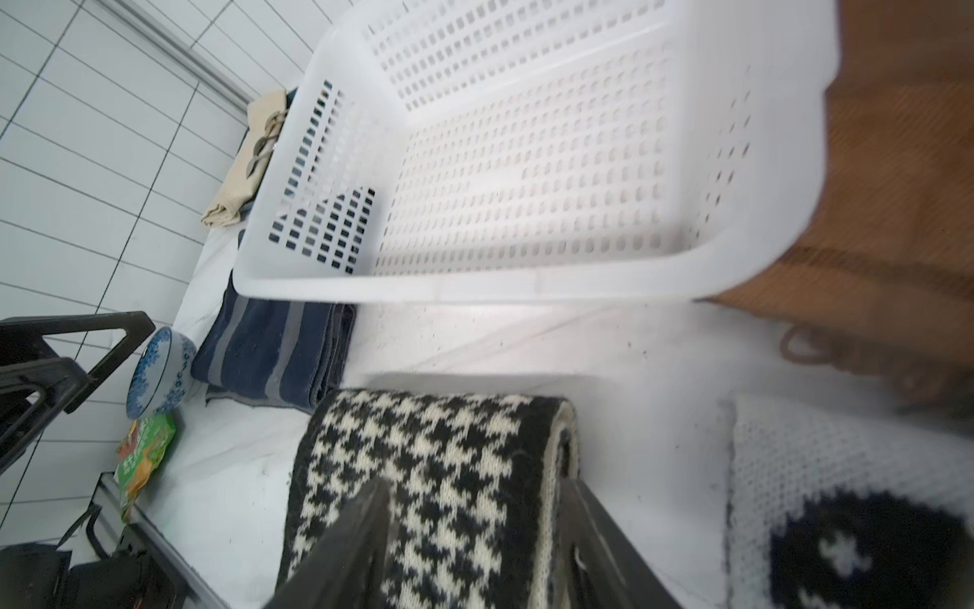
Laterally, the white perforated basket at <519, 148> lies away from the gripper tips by 34 mm right.
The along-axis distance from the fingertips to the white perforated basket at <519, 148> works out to 264 mm.
